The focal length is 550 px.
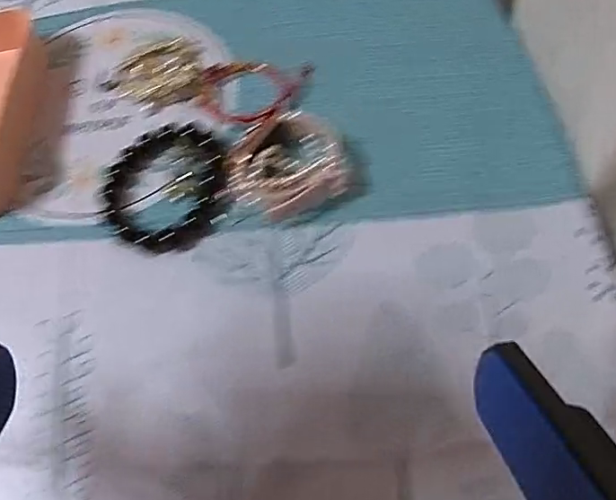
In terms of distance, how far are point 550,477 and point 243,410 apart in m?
0.224

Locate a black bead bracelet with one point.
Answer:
[165,188]

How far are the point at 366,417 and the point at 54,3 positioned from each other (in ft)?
1.444

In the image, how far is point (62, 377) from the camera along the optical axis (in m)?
0.297

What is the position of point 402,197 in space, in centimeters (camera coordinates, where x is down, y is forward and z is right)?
(-3.2, 34.7, 6.1)

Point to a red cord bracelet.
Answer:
(262,98)

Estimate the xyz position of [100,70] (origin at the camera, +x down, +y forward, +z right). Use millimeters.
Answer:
(-141, 396, -164)

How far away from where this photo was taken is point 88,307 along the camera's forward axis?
315mm

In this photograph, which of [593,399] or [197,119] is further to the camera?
[197,119]

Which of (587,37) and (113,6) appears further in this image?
(113,6)

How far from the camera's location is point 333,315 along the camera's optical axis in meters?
0.316

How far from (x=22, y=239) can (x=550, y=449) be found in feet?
1.122

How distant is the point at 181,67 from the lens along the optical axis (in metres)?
0.387

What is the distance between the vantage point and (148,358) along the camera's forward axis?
11.94 inches

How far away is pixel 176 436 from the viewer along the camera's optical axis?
11.24 inches

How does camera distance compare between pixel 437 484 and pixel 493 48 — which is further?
pixel 493 48

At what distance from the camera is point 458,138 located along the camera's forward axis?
36.6 cm

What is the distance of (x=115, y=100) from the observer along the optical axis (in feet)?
1.256

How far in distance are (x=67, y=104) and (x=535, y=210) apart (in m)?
0.348
